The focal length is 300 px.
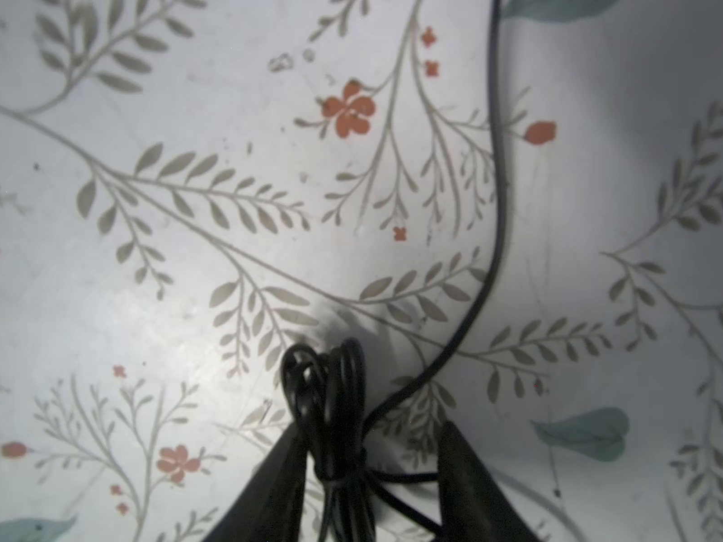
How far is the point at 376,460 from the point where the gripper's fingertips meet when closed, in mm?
10

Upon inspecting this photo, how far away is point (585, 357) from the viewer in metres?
0.09

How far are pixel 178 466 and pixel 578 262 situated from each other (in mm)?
137

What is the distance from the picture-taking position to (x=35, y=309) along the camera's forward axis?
92 mm

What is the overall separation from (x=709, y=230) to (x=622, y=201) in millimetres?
27

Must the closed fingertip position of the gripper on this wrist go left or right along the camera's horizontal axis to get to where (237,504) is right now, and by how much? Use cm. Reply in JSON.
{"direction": "left", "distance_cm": 2.8}

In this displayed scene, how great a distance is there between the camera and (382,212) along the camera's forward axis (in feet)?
0.28

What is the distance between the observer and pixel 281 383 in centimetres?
9.4

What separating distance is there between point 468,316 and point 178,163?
0.294 ft

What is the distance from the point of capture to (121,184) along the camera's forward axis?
3.31 inches

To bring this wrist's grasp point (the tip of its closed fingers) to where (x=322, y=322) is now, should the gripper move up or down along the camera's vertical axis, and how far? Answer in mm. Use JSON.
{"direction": "up", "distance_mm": 34}

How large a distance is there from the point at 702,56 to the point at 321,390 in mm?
128

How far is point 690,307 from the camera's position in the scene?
8.7 cm

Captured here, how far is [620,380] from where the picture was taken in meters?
0.09

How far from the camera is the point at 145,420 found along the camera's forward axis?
0.10m

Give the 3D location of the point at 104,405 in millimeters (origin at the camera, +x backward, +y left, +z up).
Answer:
(-98, 79, -39)

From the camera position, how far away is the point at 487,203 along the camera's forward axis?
3.25 inches

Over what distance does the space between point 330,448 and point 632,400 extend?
9.5cm

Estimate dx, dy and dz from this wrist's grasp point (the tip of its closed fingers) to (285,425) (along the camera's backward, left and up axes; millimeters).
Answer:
(-3, 26, 3)

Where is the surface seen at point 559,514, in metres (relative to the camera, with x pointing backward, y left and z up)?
(-0.103, -0.068, -0.078)

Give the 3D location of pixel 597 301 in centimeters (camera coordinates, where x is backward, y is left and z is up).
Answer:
(-8.8, -7.0, -0.9)

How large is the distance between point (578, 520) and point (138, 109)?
0.18 meters
